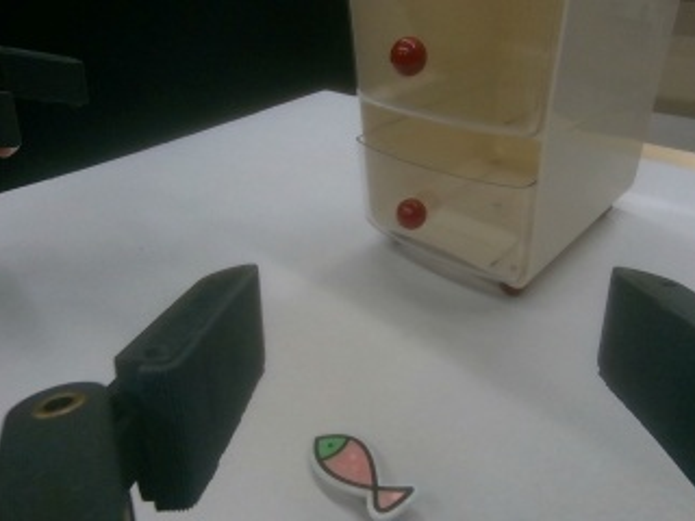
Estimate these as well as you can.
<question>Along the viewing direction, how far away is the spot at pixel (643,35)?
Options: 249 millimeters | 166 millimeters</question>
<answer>249 millimeters</answer>
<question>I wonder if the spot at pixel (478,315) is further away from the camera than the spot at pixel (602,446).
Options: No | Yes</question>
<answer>Yes</answer>
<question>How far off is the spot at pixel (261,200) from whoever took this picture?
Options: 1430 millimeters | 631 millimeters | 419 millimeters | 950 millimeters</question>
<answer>419 millimeters</answer>
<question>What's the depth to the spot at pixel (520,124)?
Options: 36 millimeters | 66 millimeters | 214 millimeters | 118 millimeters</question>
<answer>214 millimeters</answer>
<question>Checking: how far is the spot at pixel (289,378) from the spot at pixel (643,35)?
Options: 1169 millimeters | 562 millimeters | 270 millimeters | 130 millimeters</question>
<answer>270 millimeters</answer>
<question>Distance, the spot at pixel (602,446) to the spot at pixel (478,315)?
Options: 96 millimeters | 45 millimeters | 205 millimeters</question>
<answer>96 millimeters</answer>
